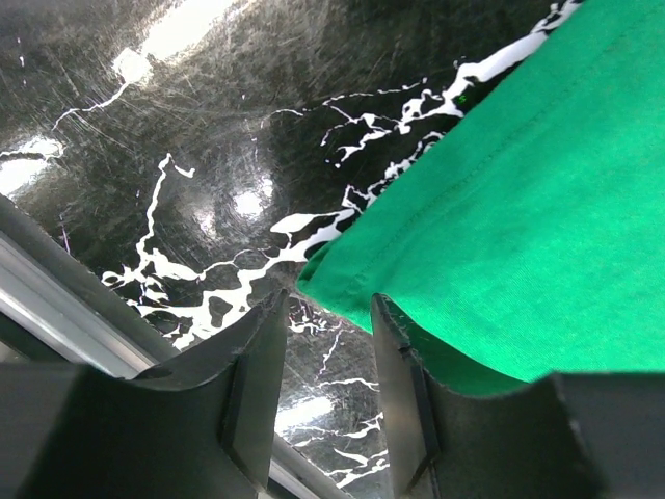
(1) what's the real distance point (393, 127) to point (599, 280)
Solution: It comes to 3.9 inches.
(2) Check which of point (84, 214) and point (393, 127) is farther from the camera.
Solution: The more distant is point (84, 214).
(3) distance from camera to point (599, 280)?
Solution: I'd say 5.9 inches.
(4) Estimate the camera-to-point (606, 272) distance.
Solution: 5.9 inches from the camera.
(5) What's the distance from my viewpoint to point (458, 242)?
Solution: I'd say 5.6 inches.
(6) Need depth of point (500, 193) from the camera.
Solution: I'd estimate 5.2 inches.
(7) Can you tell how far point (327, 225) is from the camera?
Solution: Depth: 5.7 inches.
